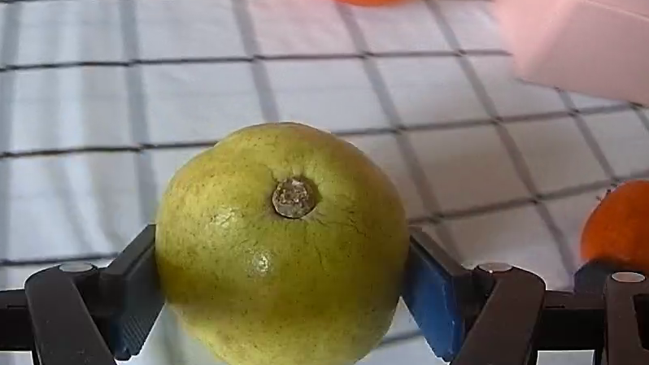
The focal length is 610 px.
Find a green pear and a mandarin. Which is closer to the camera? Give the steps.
Green pear: at (279, 247), depth ≈ 10.7 cm
Mandarin: at (642, 234), depth ≈ 14.9 cm
Comparison: 10.7 < 14.9
Closer to the camera: green pear
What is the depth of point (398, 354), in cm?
16.4
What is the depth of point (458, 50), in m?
0.264
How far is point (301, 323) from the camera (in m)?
0.108
